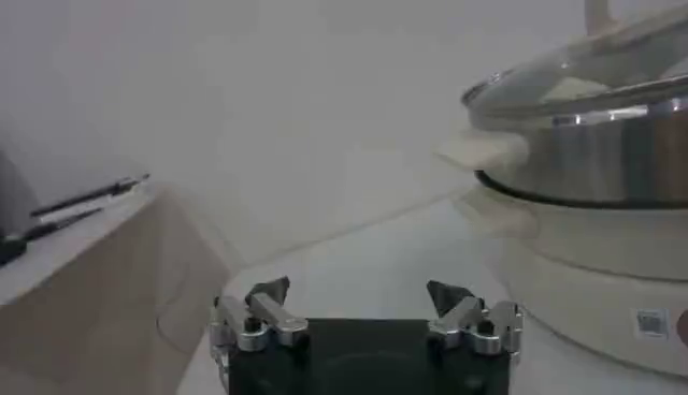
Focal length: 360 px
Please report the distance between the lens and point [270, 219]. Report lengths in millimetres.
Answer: It's about 677 millimetres away.
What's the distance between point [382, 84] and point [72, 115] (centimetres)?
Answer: About 52.9 centimetres.
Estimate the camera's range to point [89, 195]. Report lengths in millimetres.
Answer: 576 millimetres.
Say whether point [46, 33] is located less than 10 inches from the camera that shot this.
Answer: no
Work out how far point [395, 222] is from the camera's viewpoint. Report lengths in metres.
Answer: 0.657 metres or so.
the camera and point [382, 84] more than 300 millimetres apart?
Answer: yes
